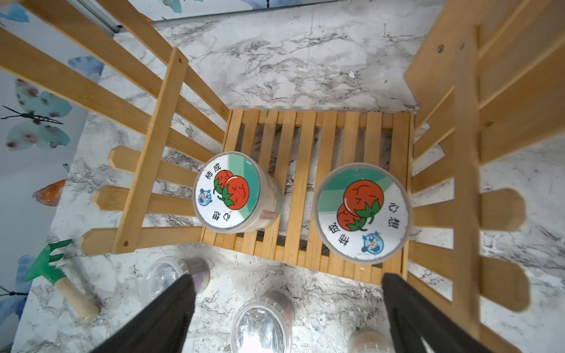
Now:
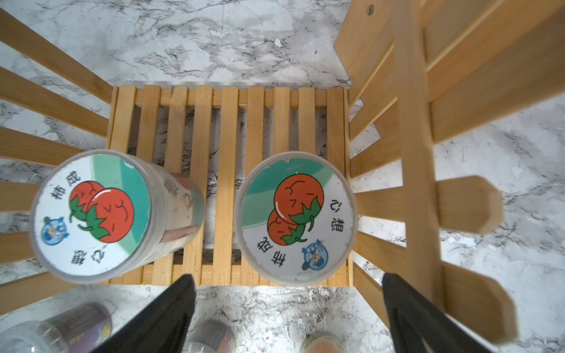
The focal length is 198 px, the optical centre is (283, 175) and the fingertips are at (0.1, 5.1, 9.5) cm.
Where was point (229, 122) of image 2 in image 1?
[307, 138]
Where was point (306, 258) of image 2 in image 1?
[365, 243]
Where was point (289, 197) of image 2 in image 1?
[355, 196]
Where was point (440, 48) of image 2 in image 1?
[490, 93]
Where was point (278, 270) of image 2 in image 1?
[342, 248]
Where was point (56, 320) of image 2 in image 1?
[185, 260]
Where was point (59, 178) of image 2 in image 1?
[210, 166]
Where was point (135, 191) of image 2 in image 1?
[250, 180]
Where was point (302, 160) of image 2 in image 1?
[368, 170]
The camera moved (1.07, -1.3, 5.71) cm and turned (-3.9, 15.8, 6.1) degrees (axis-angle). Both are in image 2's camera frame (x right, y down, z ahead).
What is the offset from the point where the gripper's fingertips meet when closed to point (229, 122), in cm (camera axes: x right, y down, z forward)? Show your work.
Same point in image 1: (307, 138)
Lens distortion: small
Corrected for the turn = (307, 138) rotated by (3.9, -15.8, -6.1) degrees = (247, 124)
Parallax in x = 247 − 229 = 18 px
Pixels from centre = 247 − 283 = -36 px
Depth = (focal length × move right − pixels from centre × move ahead) ÷ parallax = (198 × 1.07 − (-36) × 5.71) ÷ 18 = (211.86 − (-205.56)) ÷ 18 = 417.42 ÷ 18 = 23.2 cm
Right of the camera ≈ -6.4 cm
Down from the camera ≈ -5.8 cm
From the fingertips = (right, down, depth) − fingertips = (-6.4, -5.8, 23.2) − (0.1, 5.1, 9.5) = (-6.5, -10.9, 13.7) cm
Between the fingers? no
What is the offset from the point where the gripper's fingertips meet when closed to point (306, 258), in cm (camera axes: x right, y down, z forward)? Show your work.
Same point in image 1: (365, 243)
Lens distortion: small
Corrected for the turn = (365, 243) rotated by (3.9, -15.8, -6.1) degrees = (311, 218)
Parallax in y = 218 − 258 = -40 px
Pixels from centre = 218 − 175 = 43 px
Depth = (focal length × move down − pixels from centre × move ahead) ÷ parallax = (198 × (-1.3) − 43 × 5.71) ÷ (-40) = (-257.4 − 245.53) ÷ (-40) = -502.93 ÷ (-40) = 12.6 cm
Right of the camera ≈ 1.5 cm
Down from the camera ≈ 4.9 cm
From the fingertips = (right, down, depth) − fingertips = (1.5, 4.9, 12.6) − (0.1, 5.1, 9.5) = (1.4, -0.2, 3.1) cm
Between the fingers? no
